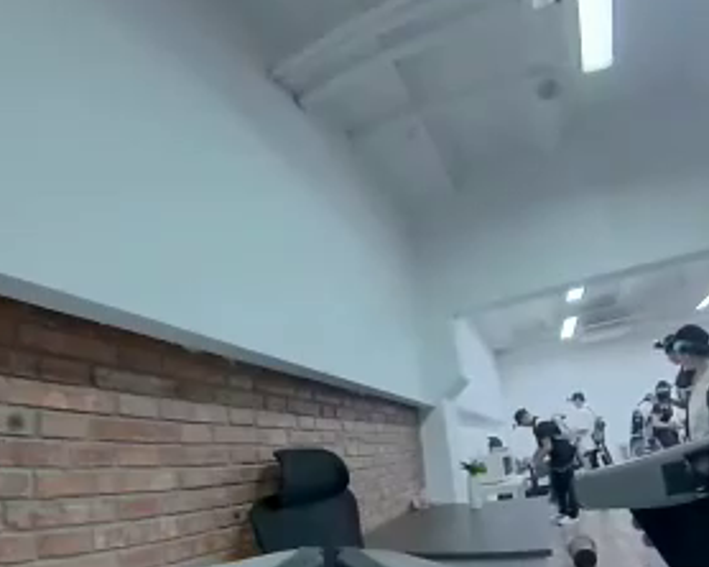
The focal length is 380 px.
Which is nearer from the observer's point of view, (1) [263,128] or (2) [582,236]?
(1) [263,128]

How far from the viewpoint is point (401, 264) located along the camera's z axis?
112.83 inches

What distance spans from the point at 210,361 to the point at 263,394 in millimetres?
253

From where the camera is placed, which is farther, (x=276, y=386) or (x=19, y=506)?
(x=276, y=386)

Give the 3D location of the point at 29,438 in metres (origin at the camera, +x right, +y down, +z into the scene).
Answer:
(-0.621, 0.268, 0.548)

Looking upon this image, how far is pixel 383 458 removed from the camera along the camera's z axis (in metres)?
1.97

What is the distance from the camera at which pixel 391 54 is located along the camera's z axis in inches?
72.71

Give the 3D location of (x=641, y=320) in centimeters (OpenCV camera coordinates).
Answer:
(436.8, 39.3, 520.4)

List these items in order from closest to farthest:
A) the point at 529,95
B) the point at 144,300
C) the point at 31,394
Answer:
the point at 31,394 → the point at 144,300 → the point at 529,95

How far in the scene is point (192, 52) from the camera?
4.040 feet

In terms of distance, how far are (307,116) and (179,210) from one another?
1.28 meters

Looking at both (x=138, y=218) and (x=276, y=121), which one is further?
(x=276, y=121)

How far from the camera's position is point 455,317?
9.770 ft

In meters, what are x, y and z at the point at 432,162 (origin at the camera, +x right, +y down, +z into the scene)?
(0.600, -0.946, 3.003)

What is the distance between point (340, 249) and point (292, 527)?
1271mm

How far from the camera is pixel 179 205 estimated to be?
971 millimetres

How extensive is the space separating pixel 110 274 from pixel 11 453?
40.3 cm

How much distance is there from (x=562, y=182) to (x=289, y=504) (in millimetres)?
3115

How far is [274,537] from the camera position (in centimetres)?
89.2

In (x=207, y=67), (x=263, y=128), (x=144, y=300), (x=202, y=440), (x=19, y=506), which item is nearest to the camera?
(x=19, y=506)

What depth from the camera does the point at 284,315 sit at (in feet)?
4.13

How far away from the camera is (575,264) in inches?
108.07

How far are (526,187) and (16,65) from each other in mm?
3287
